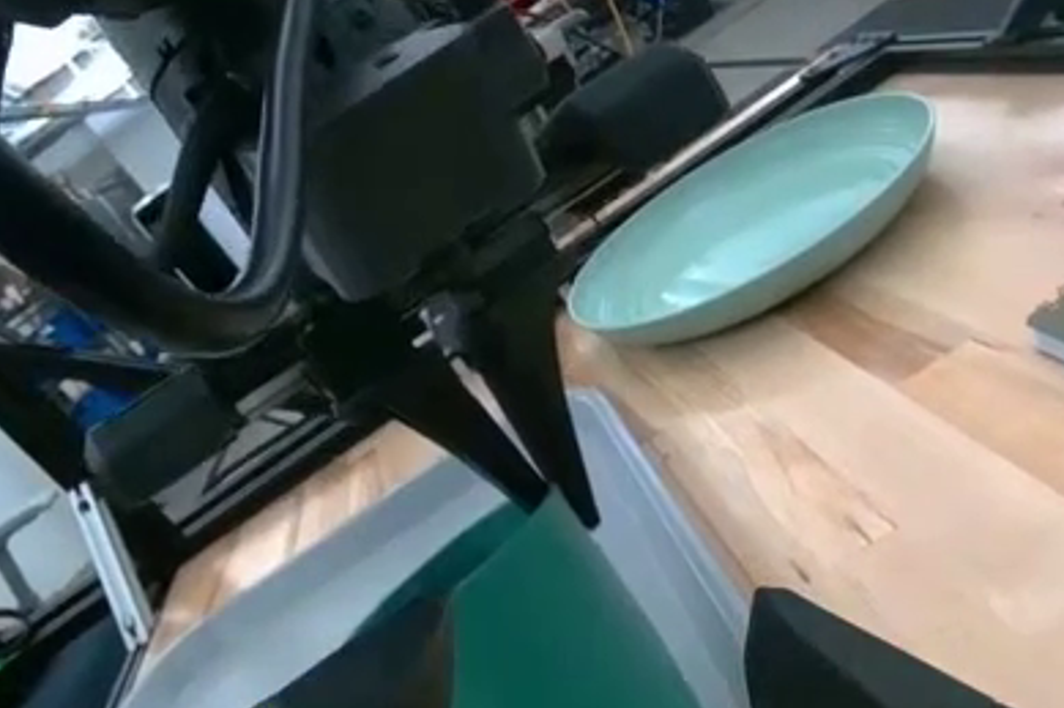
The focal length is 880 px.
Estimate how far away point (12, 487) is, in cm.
386.5
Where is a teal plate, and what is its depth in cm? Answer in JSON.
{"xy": [786, 203], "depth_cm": 61.5}
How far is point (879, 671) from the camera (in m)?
0.080
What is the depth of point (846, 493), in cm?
35.6
